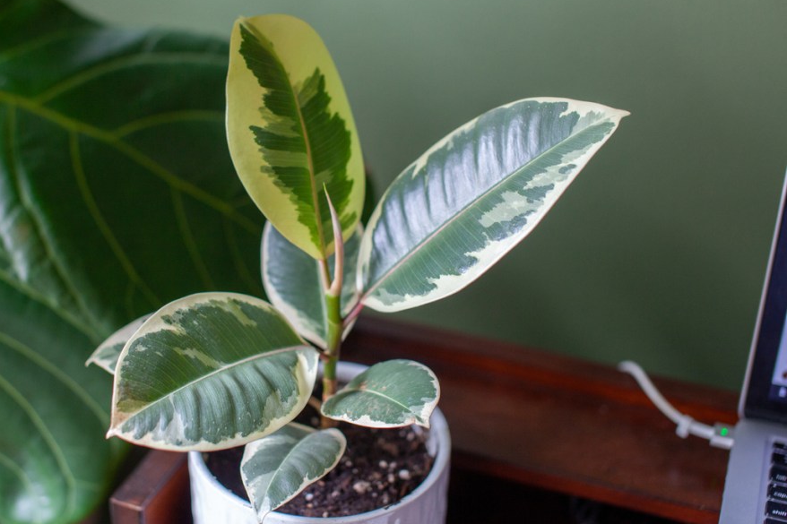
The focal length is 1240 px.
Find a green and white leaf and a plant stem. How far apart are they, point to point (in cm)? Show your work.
Green and white leaf: at (474, 198), depth ≈ 54.9 cm
Plant stem: at (333, 313), depth ≈ 58.6 cm
Offset across the image ≈ 8.2 cm
Depth offset = 58.6 - 54.9 = 3.7 cm
Straight-line distance = sqrt(offset across the image^2 + depth offset^2) = sqrt(8.2^2 + 3.7^2) = 9.0 cm
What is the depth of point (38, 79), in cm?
73.0
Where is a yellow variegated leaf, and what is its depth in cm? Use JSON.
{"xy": [293, 131], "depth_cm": 55.5}
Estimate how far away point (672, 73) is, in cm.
72.1
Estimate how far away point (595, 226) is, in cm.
78.3
